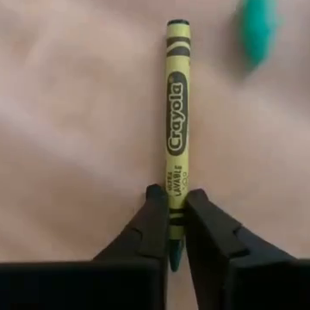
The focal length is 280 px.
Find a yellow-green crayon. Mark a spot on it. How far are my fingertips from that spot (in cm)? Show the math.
Where the fingertips would meet: at (180, 202), depth ≈ 10.9 cm
Yellow-green crayon: at (176, 129), depth ≈ 9.4 cm
Forward = object depth − fingertip depth = 9.4 − 10.9 = -1.5 cm
Right of the fingertips ≈ -0.3 cm
Down from the fingertips ≈ -2.7 cm
Straight-line distance = √(forward² + right² + down²) = √((-1.5)² + (-0.3)² + (-2.7)²) = 3.1 cm
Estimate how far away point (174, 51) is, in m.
0.092
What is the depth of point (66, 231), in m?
0.106
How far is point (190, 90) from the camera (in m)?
0.096
